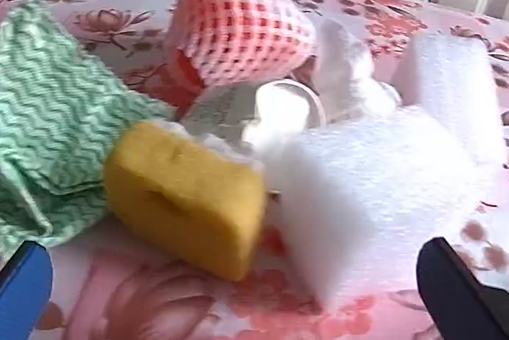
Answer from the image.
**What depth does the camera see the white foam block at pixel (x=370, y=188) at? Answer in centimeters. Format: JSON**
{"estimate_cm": 14.6}

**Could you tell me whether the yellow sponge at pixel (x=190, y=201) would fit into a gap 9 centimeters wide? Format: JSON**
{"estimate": true}

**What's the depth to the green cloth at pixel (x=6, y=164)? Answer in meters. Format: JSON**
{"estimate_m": 0.165}

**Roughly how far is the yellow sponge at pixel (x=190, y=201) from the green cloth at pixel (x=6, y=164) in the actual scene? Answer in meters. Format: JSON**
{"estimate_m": 0.080}

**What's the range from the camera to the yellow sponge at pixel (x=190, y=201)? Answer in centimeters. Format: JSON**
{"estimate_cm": 15.3}

